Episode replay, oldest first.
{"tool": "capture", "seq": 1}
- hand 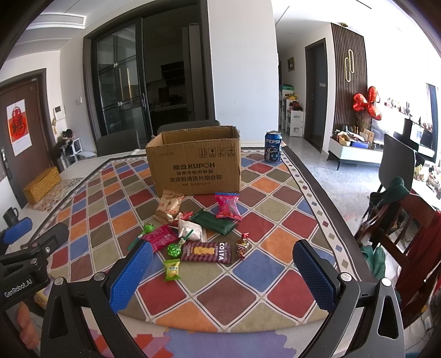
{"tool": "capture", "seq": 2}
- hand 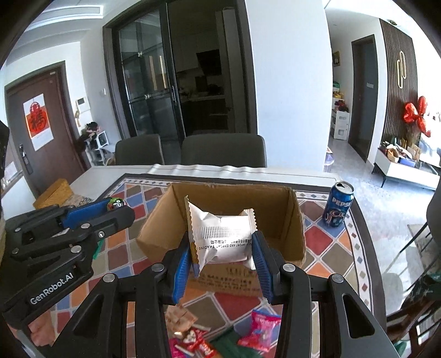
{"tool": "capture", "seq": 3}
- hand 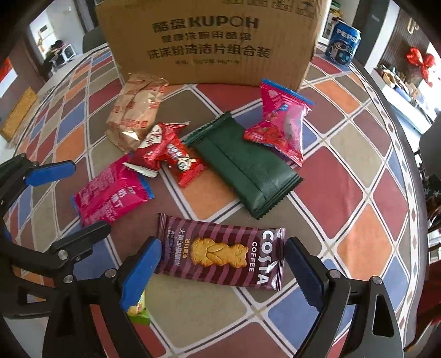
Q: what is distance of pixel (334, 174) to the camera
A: Around 13.6 centimetres.
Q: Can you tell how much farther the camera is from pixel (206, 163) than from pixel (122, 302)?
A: Around 8.7 centimetres.
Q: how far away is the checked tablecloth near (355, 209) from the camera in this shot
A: Around 12.3 centimetres.
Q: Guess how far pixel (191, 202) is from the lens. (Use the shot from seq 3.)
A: Around 12.9 centimetres.
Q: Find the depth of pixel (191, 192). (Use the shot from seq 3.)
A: Around 13.2 centimetres.
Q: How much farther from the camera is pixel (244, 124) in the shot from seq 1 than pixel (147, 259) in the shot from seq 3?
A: 142.2 centimetres.
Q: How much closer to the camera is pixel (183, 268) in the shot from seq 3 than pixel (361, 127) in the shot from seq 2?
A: 204.4 centimetres.
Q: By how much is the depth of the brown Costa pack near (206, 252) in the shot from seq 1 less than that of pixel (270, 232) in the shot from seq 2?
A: 5.7 centimetres.
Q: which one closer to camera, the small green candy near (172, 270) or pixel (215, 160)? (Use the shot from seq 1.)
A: The small green candy near (172, 270).
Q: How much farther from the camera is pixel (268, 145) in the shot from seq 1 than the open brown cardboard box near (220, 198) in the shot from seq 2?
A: 25.7 centimetres.
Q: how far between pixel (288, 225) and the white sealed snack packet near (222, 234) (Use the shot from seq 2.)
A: Around 21.6 centimetres.
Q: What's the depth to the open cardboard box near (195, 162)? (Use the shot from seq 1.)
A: Around 39.7 centimetres.
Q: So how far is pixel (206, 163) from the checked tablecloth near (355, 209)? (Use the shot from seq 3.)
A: Around 14.3 centimetres.
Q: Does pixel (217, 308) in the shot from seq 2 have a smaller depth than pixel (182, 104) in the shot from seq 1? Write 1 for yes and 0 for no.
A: 1
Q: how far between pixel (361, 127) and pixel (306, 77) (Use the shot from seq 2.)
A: Around 228.8 centimetres.
